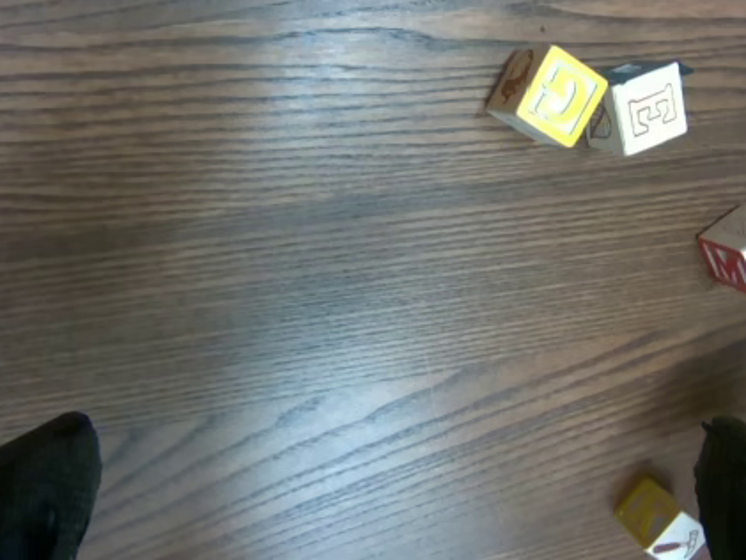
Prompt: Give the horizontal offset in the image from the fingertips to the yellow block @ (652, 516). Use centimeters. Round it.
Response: 15 to the right

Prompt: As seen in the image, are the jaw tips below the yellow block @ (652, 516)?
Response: no

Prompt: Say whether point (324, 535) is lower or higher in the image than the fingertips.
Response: lower

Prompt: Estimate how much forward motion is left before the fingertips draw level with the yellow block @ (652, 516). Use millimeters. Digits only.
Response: 144

